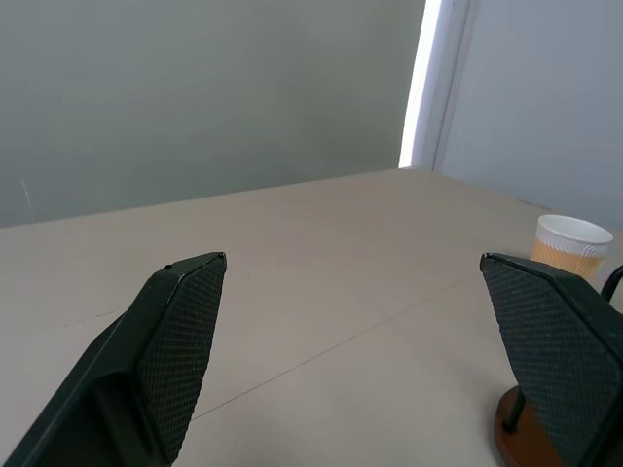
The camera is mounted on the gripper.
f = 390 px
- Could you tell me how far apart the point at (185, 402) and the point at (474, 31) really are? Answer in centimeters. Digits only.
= 102.9
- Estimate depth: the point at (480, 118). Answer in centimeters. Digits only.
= 90.8
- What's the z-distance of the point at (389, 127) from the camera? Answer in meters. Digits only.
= 0.914
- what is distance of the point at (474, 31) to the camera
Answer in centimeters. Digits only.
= 87.1
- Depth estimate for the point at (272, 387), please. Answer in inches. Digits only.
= 11.1
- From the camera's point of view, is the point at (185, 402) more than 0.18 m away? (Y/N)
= N.
